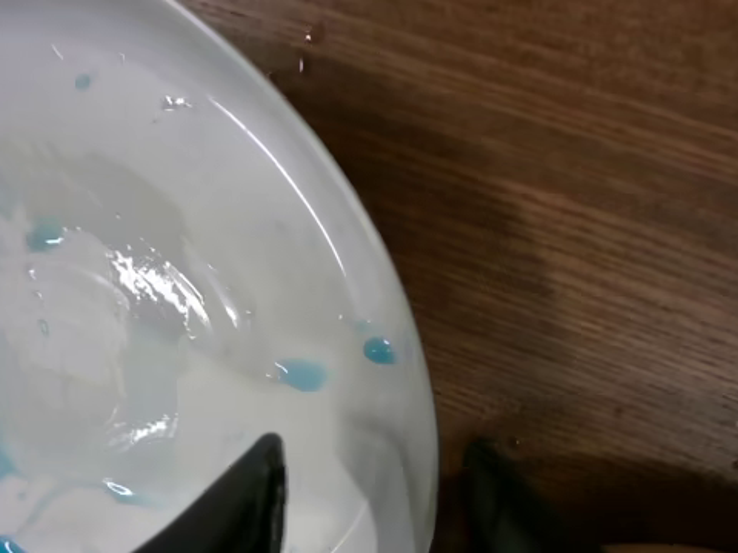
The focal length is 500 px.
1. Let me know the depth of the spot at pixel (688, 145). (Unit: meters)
0.110 m.
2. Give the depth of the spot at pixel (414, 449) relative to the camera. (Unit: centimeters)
Approximately 11.4 cm.
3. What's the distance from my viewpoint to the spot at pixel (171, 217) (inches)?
That's 4.2 in.
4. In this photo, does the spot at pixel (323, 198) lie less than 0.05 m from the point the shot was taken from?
No.
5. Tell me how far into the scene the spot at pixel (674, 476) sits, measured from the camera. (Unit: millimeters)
Close to 123 mm.
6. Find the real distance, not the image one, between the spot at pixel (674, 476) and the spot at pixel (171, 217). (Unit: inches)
Approximately 5.3 in.
